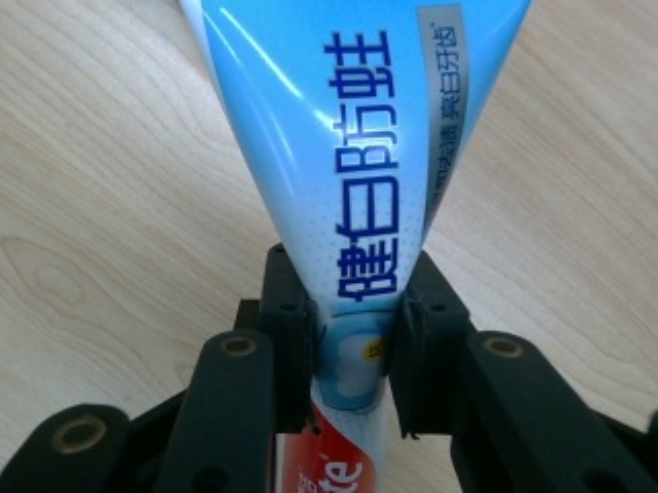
### depth of the spot at 165,81
Report lengths in cm. A rough figure will do. Write numbers in words.
twenty centimetres

### How far into the scene is the tube at pixel 352,155, counting from the camera (cm)? A rough figure will do. Write numbers in words.
seven centimetres

### Between the spot at 165,81 and the tube at pixel 352,155, how far is it (cm)? A rough figure will do. Write numbers in words.
seventeen centimetres

### From this vantage point, how far off is the spot at 297,109 (cm)? A rough figure will do. Write numbers in words.
seven centimetres

### Seen from the camera, which is farther off, the spot at 202,339 or the spot at 301,259?
the spot at 202,339

### Compute the depth of the spot at 422,124 in camera coordinates. Report lengths in cm. A rough figure will do. Write numbers in words.
seven centimetres

